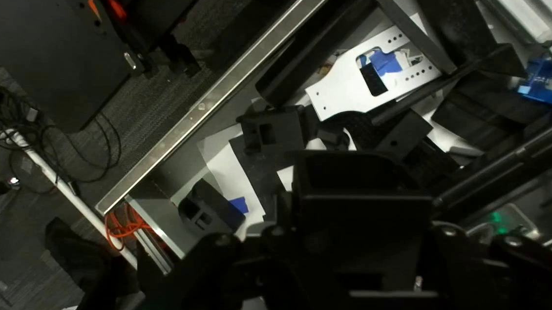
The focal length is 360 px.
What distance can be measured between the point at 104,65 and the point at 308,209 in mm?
418

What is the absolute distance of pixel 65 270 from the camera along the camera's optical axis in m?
1.525

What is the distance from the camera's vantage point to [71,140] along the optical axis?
1.379m

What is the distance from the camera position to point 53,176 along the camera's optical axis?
1417 mm

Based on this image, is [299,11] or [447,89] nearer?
[299,11]

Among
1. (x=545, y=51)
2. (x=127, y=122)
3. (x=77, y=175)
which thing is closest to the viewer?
(x=545, y=51)

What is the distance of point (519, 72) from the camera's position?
323 mm

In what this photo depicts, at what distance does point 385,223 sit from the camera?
0.399 feet

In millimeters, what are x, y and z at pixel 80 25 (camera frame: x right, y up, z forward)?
(-236, 157, 438)

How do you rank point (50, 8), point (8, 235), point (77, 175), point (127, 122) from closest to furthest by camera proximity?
point (50, 8) → point (127, 122) → point (77, 175) → point (8, 235)

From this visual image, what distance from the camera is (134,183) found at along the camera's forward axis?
43.7 centimetres

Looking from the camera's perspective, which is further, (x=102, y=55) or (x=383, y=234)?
(x=102, y=55)

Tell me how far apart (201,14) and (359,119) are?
0.877 meters

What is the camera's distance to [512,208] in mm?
313

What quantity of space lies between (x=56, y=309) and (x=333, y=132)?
6.105ft

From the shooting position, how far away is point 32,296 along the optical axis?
5.572 ft

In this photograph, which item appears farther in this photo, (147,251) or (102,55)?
(147,251)

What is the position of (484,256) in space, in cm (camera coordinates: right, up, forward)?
(7.0, -3.4, 11.9)

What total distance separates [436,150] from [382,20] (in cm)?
15.8

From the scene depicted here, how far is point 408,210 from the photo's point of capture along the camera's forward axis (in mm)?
121

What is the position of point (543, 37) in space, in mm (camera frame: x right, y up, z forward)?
(243, 106, 328)

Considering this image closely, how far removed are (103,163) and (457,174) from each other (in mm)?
1313

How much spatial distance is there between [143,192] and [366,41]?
13.46 inches
